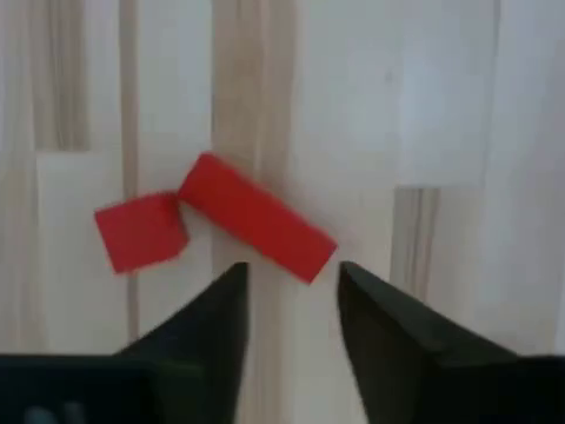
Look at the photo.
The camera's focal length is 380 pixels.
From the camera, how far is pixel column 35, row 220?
About 182 millimetres
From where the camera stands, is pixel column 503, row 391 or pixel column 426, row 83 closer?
Pixel column 503, row 391
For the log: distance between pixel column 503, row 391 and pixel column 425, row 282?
About 156 millimetres
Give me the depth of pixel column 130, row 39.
About 173 millimetres
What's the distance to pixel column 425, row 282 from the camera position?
About 195 millimetres
